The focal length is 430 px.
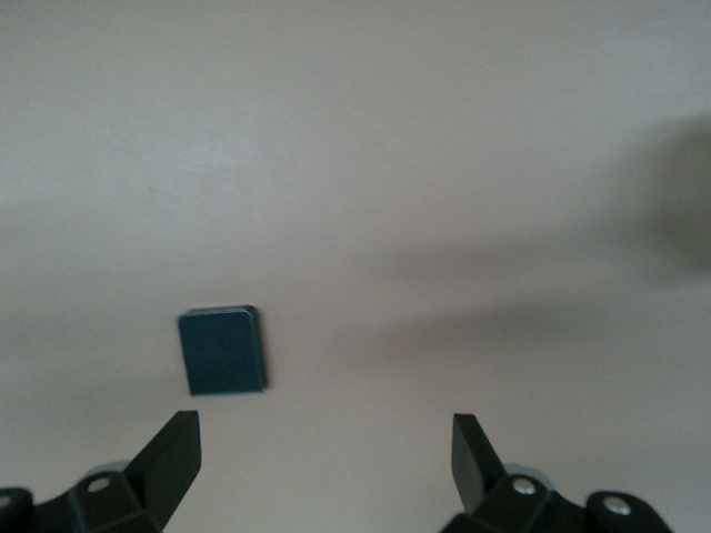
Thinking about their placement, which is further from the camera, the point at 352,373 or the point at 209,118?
the point at 352,373

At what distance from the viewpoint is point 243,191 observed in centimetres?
38.8

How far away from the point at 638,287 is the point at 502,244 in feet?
0.424

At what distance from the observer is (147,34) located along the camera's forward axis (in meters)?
0.368

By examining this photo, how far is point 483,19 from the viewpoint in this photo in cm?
35.4

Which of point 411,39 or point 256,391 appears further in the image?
point 256,391

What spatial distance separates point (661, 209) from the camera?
37.2 cm

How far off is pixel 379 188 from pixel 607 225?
20.4cm

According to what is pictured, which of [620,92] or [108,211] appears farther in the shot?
[108,211]

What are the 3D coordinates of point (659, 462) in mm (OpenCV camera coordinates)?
(292, 189, 413)

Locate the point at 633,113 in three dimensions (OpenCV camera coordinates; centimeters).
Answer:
(23.3, -13.1, 36.1)

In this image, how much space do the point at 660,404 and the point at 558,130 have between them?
276mm

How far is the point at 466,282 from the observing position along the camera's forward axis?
393 millimetres

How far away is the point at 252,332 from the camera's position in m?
0.396

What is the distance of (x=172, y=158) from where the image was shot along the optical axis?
386mm

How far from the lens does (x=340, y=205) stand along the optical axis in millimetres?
386

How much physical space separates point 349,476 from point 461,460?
0.337 m

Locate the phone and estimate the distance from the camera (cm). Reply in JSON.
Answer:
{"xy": [221, 351], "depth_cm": 40.1}
